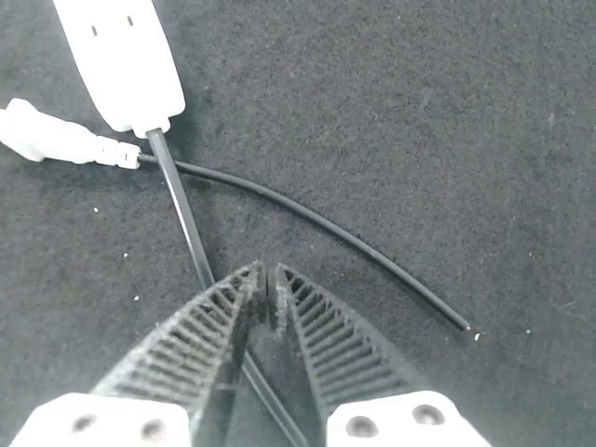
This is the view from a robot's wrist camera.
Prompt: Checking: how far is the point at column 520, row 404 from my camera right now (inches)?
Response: about 5.9 in

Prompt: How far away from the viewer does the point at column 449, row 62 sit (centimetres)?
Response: about 17.2 cm

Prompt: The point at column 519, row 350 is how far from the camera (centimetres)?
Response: about 15.3 cm

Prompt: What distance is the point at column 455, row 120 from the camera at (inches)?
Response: about 6.6 in

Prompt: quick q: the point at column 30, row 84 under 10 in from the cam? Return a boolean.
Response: true

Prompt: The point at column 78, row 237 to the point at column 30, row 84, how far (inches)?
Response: about 2.4 in

